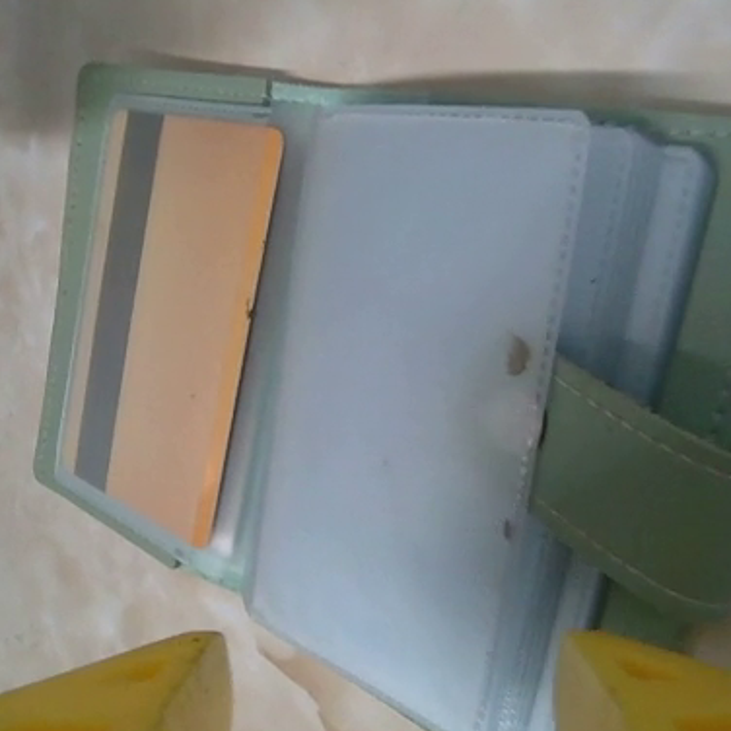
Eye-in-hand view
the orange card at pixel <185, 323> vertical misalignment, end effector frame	Up: 0.5 inches.
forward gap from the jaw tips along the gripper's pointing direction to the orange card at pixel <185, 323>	3.2 inches.
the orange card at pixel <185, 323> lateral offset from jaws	Left: 1.7 inches.
